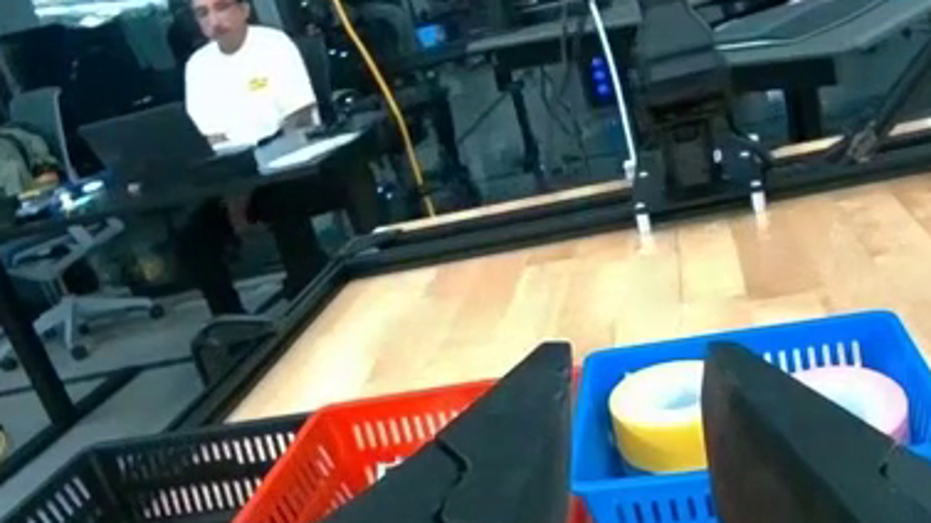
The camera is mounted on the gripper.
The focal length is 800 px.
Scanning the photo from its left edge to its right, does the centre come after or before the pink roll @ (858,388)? before
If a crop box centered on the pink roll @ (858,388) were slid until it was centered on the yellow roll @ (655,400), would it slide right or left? left
